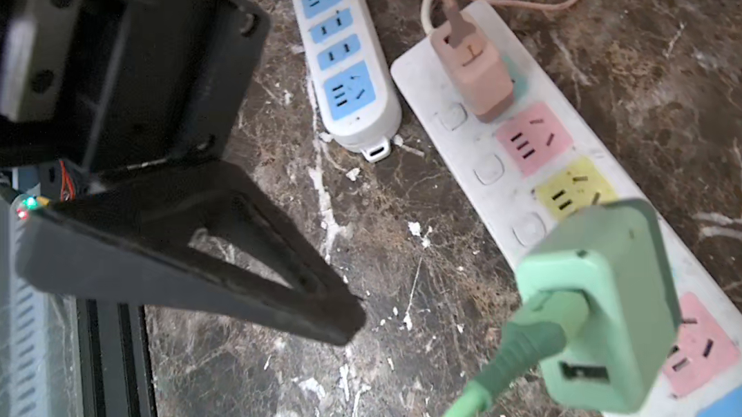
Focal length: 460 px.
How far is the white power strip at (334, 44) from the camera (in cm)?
35.0
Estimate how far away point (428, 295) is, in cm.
29.2
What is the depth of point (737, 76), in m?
0.276
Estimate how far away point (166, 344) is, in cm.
33.9
